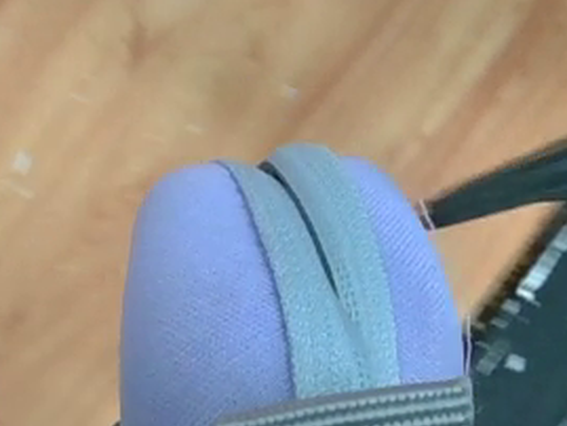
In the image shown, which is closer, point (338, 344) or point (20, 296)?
point (338, 344)

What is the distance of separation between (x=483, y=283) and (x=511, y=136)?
0.239 feet

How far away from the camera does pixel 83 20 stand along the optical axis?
42.2 centimetres

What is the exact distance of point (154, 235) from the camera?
0.107 m

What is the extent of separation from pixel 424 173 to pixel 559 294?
92 mm

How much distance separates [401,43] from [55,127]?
16.6 centimetres

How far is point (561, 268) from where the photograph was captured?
0.457 m

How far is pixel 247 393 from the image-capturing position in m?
0.088

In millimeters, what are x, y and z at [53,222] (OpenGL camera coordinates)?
(-105, -5, -417)

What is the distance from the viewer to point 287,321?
0.092 metres

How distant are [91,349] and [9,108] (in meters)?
0.114

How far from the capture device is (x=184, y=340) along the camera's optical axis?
0.310 ft

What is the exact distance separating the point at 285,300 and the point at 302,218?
0.056 ft

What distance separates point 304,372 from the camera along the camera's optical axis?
0.287ft

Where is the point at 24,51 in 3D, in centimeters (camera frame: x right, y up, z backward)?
(-11.6, 7.1, -41.7)

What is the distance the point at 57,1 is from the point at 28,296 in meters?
0.133

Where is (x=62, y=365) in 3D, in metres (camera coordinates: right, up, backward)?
(-0.103, -0.071, -0.415)

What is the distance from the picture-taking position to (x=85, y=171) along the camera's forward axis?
420 millimetres

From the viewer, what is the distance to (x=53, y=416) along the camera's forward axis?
0.414 metres
